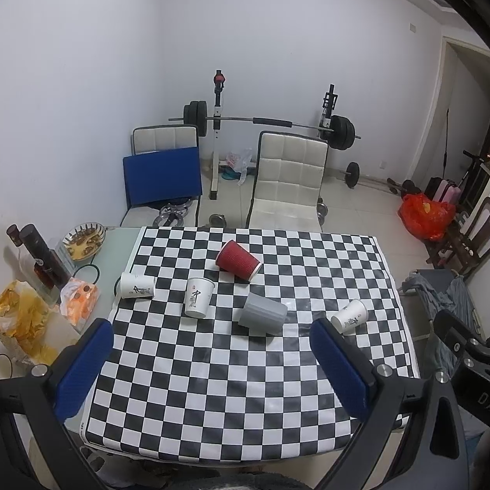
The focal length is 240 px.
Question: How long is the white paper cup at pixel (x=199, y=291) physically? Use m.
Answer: 0.099

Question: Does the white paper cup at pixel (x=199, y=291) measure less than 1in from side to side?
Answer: no

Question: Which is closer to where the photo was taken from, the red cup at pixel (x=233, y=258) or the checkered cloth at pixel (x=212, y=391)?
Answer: checkered cloth

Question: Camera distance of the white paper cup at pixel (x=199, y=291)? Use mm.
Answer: 565

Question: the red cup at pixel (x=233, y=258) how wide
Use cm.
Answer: 7.1

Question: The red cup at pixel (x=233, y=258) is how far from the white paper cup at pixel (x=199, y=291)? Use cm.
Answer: 12.9

